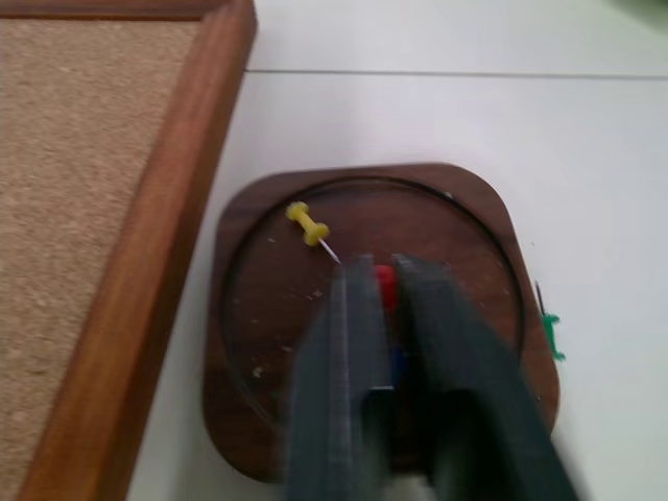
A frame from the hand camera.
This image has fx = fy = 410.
Input: What's the depth of the surface at <374, 65> in this frame?
Output: 18.4 centimetres
Input: Compute the depth of the surface at <374, 96> in camera coordinates.
Output: 17.4 centimetres
Input: How much extra depth does the surface at <139, 227> have over the surface at <442, 321>?
Output: 5.8 centimetres
Input: Distance of the surface at <349, 40> from the lens?
Output: 19.2 centimetres
Input: Camera distance of the surface at <40, 153>?
Output: 14.5 centimetres
Input: How far back from the lens is the surface at <212, 77>?
Output: 15.9 centimetres
